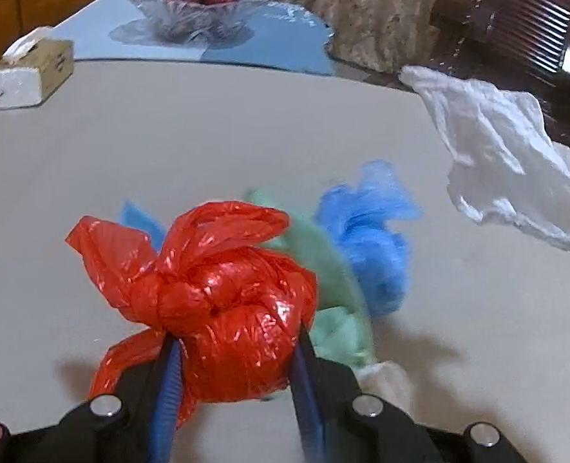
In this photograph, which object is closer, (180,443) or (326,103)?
(180,443)

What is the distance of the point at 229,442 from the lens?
0.19m

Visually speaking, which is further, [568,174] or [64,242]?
[64,242]

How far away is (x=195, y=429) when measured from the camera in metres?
0.19

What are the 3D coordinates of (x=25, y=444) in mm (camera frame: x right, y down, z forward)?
(-52, 44, 60)

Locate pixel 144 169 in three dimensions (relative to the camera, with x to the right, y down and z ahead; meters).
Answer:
(-0.127, -0.057, 0.342)

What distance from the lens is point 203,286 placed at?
0.10 meters

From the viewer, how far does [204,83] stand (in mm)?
498

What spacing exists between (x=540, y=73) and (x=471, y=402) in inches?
73.92

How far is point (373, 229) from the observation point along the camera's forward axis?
10.82 inches

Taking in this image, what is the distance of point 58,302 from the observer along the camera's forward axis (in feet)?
0.75

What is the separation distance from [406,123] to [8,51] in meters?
0.52

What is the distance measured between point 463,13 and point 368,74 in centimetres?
100.4

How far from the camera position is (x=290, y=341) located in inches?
4.26

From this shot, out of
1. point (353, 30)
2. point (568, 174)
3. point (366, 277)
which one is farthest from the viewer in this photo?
point (353, 30)

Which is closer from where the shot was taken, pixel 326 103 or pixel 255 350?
pixel 255 350

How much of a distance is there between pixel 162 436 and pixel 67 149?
1.189ft

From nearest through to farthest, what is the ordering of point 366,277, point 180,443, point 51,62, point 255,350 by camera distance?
1. point 255,350
2. point 180,443
3. point 366,277
4. point 51,62

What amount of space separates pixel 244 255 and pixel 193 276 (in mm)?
17

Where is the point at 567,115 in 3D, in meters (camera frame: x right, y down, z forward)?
(1.237, -0.493, 1.335)

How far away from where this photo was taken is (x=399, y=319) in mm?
267

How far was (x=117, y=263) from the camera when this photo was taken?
10.7 cm

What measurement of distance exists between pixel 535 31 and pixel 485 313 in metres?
1.86
